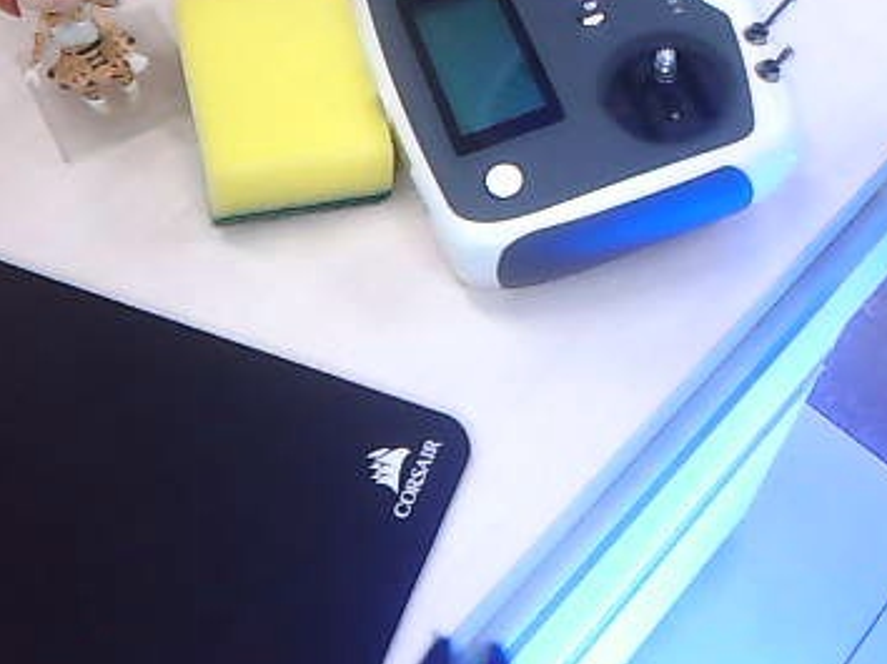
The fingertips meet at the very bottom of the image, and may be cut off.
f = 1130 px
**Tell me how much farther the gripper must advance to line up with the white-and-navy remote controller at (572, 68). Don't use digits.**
thirty-four centimetres

